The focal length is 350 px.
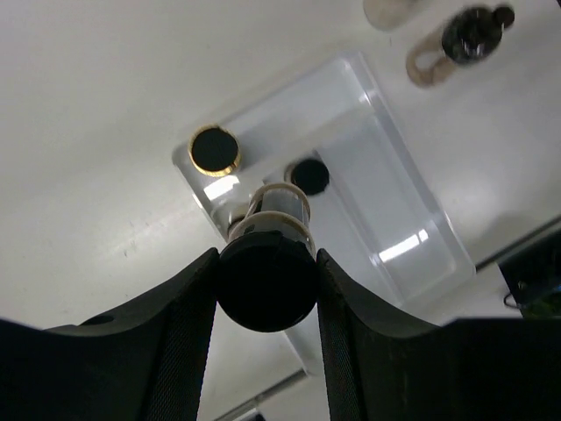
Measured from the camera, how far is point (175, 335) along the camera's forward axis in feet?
0.281

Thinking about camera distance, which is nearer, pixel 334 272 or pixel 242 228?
pixel 334 272

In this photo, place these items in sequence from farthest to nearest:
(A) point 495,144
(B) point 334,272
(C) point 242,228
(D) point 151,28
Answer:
(A) point 495,144, (D) point 151,28, (C) point 242,228, (B) point 334,272

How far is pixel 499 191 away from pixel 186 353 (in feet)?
1.769

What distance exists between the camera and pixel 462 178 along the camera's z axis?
495 mm

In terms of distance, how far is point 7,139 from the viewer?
1.446ft

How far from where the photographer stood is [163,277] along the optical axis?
47.2cm

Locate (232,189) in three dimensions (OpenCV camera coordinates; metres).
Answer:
(-0.065, -0.033, 0.468)

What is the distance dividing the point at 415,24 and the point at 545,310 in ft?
1.499

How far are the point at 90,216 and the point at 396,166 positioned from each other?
42.3 centimetres

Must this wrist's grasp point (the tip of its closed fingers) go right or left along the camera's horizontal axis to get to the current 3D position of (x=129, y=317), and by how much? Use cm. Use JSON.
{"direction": "left", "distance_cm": 2.8}

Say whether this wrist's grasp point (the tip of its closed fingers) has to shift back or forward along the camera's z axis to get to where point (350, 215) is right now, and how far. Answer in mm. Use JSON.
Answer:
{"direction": "forward", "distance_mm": 333}

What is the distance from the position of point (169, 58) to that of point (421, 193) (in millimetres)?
390

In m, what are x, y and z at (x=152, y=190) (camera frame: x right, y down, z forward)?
(-0.172, -0.031, 0.461)

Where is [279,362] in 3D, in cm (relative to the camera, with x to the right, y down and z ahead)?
(-0.2, 21.5, 49.6)

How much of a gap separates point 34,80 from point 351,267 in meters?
0.487

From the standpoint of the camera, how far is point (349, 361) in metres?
0.073

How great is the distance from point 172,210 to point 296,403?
1.086 ft

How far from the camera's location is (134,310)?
0.081 meters

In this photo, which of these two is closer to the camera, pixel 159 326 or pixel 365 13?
pixel 159 326

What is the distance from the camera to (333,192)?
18.80 inches

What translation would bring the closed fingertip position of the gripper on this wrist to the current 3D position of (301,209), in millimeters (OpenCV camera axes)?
(17, -19, 32)

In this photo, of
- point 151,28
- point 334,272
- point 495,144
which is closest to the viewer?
point 334,272

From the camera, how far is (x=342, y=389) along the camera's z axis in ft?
0.271

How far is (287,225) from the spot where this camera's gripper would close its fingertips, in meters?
0.016

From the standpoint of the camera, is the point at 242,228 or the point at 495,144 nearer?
the point at 242,228

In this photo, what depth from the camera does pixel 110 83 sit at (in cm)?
44.6
